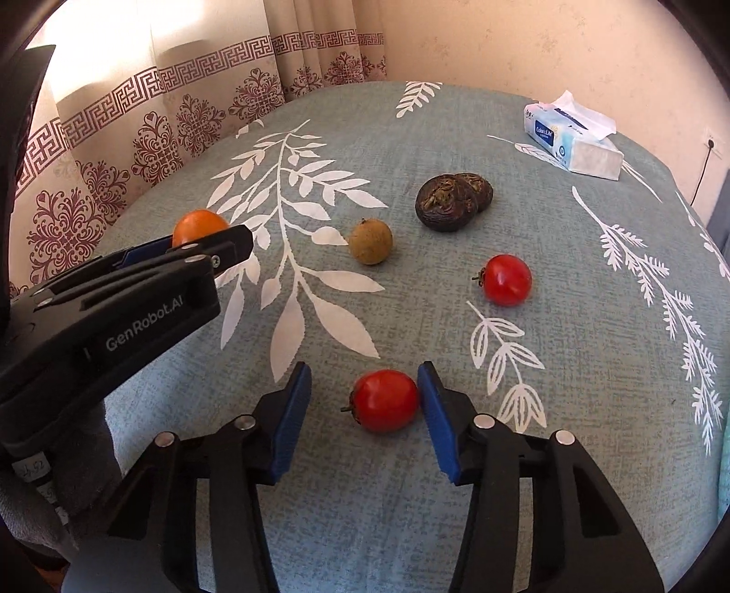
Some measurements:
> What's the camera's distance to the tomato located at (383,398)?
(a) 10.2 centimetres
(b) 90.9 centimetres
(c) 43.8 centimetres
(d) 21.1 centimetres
a
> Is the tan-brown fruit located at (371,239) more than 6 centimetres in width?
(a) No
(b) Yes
a
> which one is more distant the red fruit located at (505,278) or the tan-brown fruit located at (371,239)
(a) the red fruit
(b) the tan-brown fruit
b
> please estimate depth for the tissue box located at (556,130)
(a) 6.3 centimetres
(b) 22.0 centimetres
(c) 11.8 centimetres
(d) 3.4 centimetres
b
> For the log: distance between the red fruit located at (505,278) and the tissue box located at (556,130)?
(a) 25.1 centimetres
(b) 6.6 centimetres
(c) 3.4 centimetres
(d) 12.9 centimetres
a
